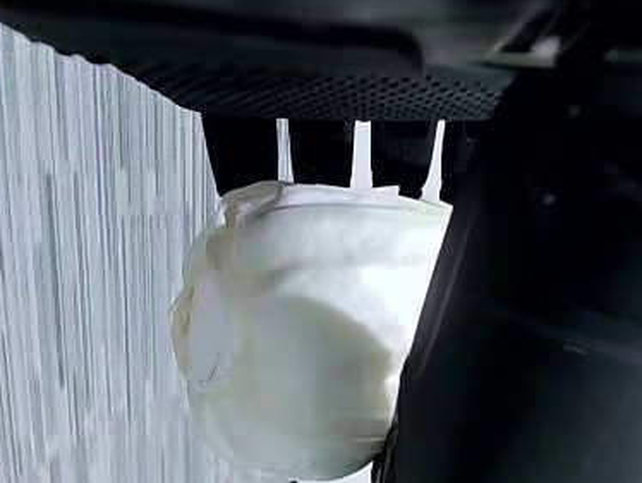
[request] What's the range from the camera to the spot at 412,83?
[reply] Roughly 7.4 centimetres from the viewpoint.
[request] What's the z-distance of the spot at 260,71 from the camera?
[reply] 7.0 centimetres from the camera.
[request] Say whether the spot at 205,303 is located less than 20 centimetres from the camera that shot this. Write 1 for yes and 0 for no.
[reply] 1
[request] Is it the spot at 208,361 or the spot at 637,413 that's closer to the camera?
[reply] Pretty sure it's the spot at 637,413.
